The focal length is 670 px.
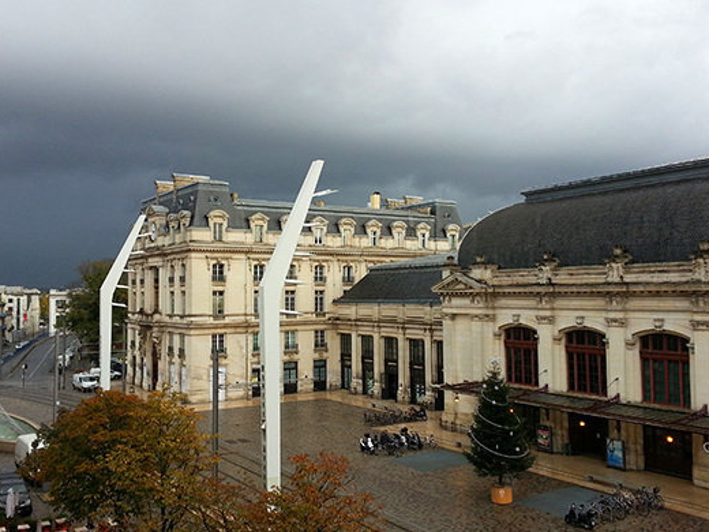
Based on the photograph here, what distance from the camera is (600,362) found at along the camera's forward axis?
3806 cm

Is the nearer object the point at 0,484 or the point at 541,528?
the point at 541,528

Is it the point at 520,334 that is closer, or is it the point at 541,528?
the point at 541,528

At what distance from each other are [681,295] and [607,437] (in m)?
9.43

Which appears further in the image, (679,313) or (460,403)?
(460,403)

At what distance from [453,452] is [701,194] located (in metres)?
20.5

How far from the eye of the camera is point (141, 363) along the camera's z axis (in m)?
75.2

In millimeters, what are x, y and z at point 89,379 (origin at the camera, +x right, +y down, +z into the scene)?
(-30245, 12985, 75872)

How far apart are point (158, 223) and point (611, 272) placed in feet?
163

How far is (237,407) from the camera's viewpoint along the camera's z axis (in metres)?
59.9

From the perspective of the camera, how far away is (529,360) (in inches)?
1664

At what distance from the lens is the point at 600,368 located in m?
38.0

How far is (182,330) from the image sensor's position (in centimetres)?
6440

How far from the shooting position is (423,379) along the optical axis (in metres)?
57.8

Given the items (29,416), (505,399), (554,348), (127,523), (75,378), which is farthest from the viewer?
(75,378)

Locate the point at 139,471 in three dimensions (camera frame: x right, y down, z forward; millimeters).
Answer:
(-7045, 6731, 21828)

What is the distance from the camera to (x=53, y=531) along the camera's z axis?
27.9 meters

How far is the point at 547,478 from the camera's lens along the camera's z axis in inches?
1390

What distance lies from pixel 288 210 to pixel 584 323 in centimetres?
3934

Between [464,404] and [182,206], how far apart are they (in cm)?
3734

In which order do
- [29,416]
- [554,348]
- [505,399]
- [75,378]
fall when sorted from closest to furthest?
[505,399] < [554,348] < [29,416] < [75,378]

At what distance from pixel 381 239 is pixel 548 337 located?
3721 centimetres

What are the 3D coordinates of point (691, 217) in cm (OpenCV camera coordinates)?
(1765, -253, 3488)
